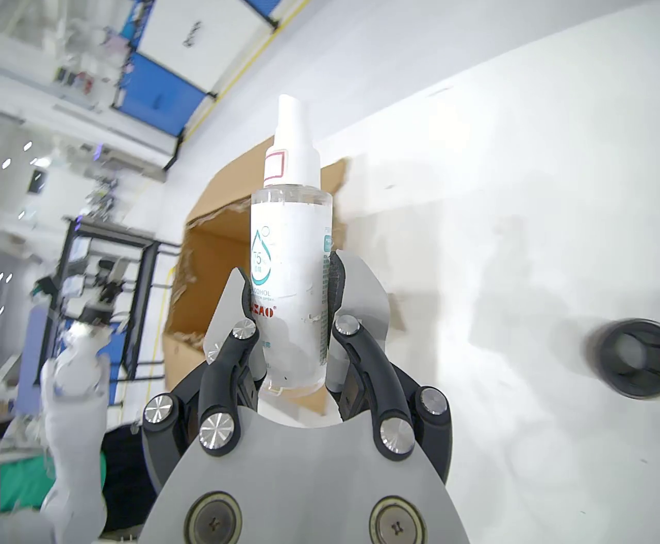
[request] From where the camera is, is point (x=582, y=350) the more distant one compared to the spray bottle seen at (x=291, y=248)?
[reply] yes
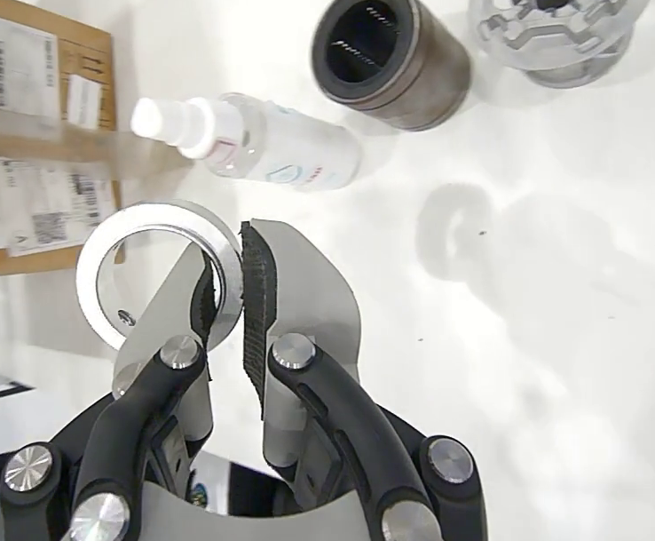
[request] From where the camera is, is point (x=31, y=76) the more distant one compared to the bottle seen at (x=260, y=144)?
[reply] yes
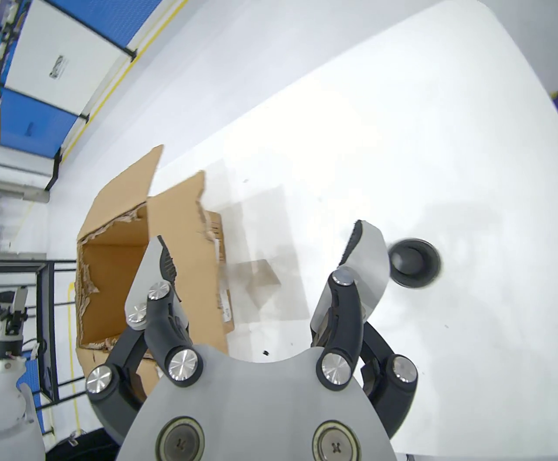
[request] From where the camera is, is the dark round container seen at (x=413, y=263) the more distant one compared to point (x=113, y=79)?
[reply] no
